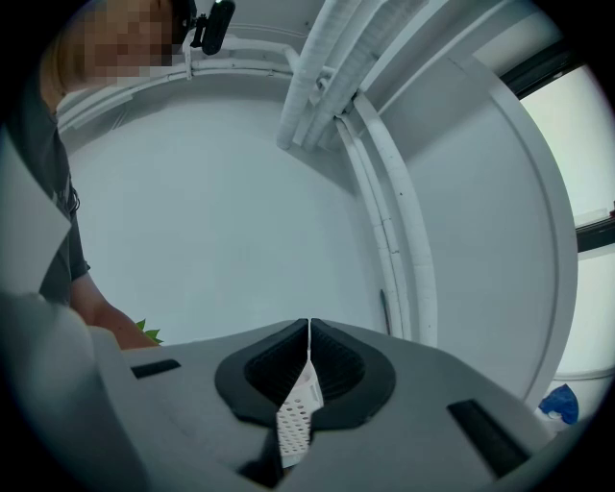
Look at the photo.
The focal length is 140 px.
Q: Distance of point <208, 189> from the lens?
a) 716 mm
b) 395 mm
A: a) 716 mm
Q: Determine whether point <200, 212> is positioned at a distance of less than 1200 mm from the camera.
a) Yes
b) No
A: a) Yes
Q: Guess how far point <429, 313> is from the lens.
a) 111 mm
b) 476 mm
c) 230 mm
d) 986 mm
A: b) 476 mm
